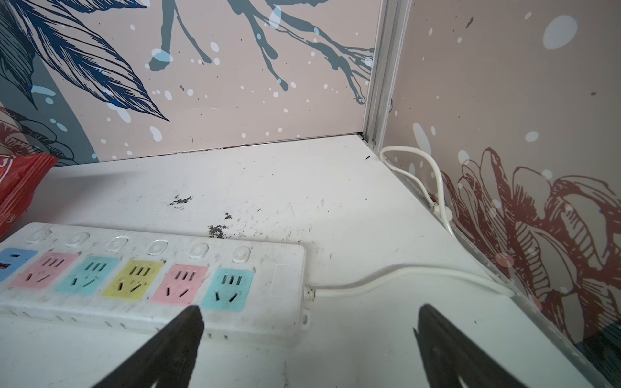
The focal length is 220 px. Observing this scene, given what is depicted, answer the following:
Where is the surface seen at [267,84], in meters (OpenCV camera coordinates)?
(-0.082, -0.195, 0.430)

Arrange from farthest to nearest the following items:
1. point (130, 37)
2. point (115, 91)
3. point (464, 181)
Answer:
point (115, 91), point (130, 37), point (464, 181)

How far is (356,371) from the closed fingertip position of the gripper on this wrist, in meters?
0.11

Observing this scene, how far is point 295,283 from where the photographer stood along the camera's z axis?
0.620 ft

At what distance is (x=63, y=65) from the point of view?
34.4cm

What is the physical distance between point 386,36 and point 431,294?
1.364 ft

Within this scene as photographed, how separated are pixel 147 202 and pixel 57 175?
19.1cm

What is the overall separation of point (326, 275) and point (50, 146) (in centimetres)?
53.8

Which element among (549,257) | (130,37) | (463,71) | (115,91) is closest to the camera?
(549,257)

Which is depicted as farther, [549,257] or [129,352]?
[549,257]

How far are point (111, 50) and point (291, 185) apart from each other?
35.4 cm

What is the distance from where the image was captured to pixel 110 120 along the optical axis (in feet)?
1.30

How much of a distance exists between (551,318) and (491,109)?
0.22 metres

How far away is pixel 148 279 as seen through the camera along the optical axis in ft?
0.63

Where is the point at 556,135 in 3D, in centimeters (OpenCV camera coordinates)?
(22.9, -4.8, 20.1)

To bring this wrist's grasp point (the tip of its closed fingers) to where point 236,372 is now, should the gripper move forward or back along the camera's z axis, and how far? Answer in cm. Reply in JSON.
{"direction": "forward", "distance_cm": 7.1}

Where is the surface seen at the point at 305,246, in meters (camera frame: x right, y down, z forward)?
(-0.005, 0.061, 0.253)

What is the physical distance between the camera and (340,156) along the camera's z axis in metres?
0.41

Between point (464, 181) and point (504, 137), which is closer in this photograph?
point (504, 137)

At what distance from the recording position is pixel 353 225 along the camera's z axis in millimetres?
278

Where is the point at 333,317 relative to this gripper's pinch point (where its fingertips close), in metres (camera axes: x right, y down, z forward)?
(0.022, 0.057, 0.101)

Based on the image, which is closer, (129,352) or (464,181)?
(129,352)

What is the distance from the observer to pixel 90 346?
0.18 metres

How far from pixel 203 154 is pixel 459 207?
442mm

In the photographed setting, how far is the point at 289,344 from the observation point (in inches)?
7.10

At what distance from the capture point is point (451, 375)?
0.253 feet

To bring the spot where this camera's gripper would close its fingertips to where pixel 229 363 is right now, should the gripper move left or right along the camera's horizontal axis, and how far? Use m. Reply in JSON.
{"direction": "left", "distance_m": 0.062}
